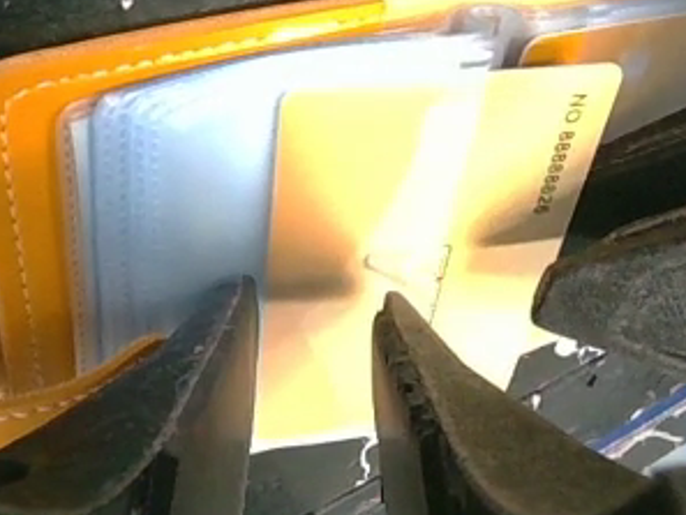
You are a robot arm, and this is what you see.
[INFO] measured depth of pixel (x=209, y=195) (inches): 5.0
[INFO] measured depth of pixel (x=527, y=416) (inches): 3.6
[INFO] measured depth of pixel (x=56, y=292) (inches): 4.9
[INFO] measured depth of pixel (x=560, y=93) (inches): 5.5
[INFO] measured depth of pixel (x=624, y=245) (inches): 5.5
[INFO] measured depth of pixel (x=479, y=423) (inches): 3.5
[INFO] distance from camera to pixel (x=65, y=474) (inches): 2.9
